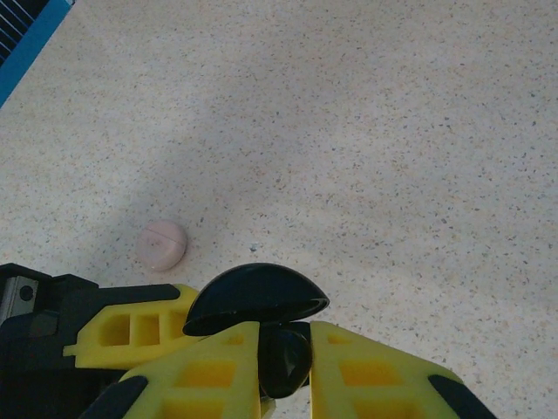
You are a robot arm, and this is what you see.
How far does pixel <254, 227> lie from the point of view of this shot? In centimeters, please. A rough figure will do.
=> 32 centimeters
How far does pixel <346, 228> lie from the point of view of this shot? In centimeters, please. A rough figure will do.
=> 30 centimeters
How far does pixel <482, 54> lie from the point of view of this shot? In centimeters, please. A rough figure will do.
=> 34 centimeters
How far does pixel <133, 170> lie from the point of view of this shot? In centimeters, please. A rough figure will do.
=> 39 centimeters
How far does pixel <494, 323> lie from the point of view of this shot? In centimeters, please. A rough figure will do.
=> 25 centimeters
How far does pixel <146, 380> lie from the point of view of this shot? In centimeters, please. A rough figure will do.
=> 6 centimeters
